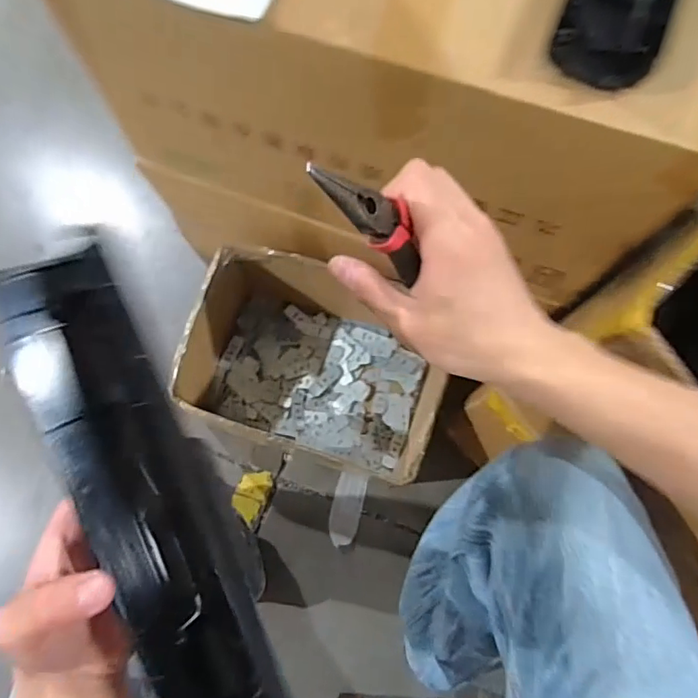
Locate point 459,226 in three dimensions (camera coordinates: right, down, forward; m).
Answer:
(0.055, -0.061, 0.278)

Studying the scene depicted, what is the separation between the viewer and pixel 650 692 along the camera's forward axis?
337mm

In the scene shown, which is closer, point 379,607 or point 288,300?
point 379,607

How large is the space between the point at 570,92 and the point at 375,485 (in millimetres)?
601

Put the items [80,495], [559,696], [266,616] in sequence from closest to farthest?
[80,495] → [559,696] → [266,616]

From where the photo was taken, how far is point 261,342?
851 mm

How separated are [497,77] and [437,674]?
0.662 meters

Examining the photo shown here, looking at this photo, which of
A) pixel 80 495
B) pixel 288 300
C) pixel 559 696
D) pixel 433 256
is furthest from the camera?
pixel 288 300

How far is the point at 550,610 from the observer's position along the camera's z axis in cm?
37.4

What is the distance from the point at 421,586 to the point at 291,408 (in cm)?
31.4

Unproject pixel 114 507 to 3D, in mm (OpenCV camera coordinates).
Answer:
(-110, 74, 242)

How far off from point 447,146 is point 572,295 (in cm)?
21.1

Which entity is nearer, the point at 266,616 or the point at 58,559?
the point at 58,559

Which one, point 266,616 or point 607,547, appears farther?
point 266,616

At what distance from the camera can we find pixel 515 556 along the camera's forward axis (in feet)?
1.323

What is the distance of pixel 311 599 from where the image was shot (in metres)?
0.775

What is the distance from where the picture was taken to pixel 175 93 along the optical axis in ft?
1.678

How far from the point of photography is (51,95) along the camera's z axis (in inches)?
46.29

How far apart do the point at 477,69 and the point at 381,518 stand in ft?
2.060

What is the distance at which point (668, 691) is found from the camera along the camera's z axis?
13.34 inches

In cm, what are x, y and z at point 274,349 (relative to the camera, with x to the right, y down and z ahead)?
(-12.1, 0.2, 85.2)

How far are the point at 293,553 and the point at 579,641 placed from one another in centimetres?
50.8

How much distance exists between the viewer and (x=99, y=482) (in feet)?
0.782
